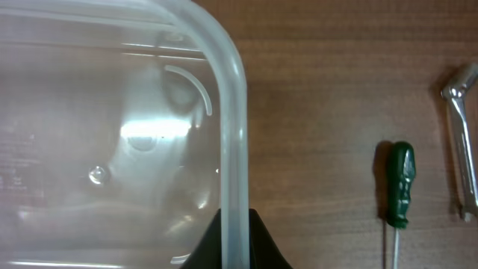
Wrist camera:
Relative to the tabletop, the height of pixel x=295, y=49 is 0cm.
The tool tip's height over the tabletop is 11cm.
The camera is 21cm above the tabletop.
